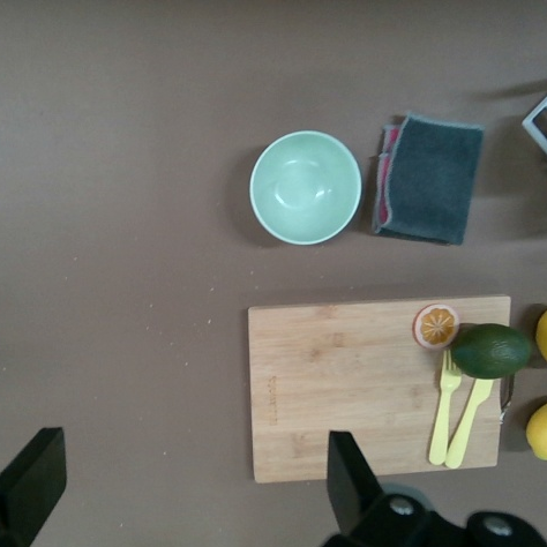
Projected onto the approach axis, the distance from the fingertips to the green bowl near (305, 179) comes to 14.4in.
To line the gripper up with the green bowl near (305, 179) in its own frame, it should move 4.0in to the right and 5.2in up.
